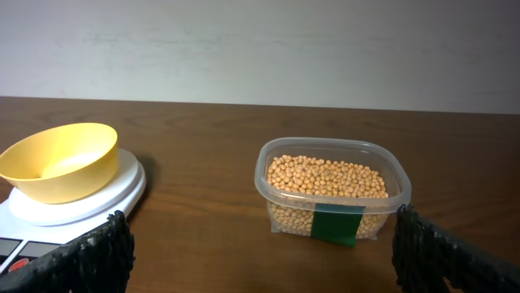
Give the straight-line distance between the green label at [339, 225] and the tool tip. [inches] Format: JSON {"estimate_in": 7.9}
